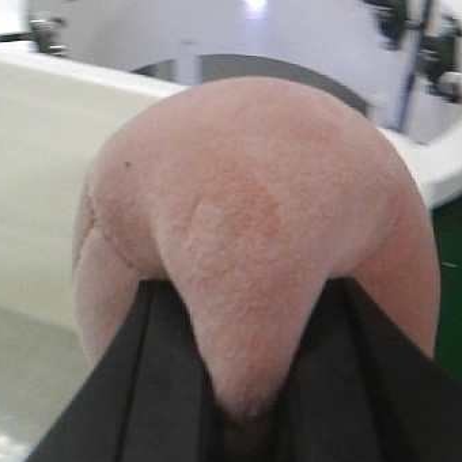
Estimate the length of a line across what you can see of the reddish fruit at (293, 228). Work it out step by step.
Physical size ≈ 6.7 cm
Edges: (75, 306), (416, 185)
Size in the image = √((416 − 75)² + (306 − 185)²) = 362 px
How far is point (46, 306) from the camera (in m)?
0.466
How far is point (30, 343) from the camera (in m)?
0.462
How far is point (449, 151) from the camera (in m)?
0.605
